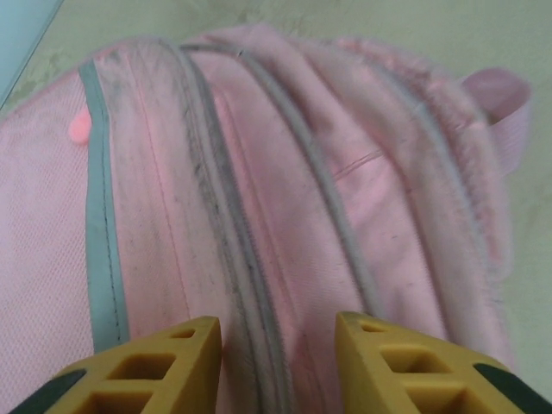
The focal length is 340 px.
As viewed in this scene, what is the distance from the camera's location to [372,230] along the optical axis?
117 mm

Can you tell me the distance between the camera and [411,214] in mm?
116

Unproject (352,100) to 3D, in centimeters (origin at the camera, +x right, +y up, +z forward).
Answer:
(3.2, 4.2, 13.6)

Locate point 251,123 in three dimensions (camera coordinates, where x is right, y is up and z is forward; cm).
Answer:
(-0.9, 3.4, 14.3)

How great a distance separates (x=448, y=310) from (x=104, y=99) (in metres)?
0.162

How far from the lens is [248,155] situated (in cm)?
13.5

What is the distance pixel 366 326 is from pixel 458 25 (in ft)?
0.691

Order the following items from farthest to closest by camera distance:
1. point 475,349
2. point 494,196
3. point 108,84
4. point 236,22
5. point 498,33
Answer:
point 236,22 → point 498,33 → point 108,84 → point 494,196 → point 475,349

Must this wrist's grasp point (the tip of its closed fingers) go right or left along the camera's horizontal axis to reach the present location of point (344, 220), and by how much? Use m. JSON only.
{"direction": "right", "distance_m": 0.023}

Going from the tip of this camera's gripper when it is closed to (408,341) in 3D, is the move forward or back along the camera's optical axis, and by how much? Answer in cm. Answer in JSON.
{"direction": "back", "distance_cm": 2.1}

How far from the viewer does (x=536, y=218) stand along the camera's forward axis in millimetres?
155

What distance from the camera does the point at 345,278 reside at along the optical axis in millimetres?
106

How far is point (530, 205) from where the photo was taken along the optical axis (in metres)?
0.158

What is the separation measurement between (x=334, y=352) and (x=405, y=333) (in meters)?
0.031

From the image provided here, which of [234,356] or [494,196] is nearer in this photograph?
[234,356]

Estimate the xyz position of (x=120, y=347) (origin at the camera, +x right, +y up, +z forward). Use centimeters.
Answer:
(-3.4, -3.1, 7.3)

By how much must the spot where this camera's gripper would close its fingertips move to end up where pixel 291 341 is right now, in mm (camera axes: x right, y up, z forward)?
(5, -9, 12)

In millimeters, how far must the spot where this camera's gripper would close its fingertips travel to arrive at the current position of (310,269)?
23

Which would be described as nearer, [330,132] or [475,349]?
[475,349]

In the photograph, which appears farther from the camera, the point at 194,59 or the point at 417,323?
the point at 194,59

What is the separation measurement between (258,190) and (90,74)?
0.108 m

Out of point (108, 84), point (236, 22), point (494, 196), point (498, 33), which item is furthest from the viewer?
point (236, 22)

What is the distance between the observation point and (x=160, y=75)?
0.145 m

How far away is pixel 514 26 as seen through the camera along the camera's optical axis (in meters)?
0.193

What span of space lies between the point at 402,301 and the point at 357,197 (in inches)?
1.53

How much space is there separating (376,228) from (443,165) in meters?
0.031

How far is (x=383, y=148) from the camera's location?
127 millimetres
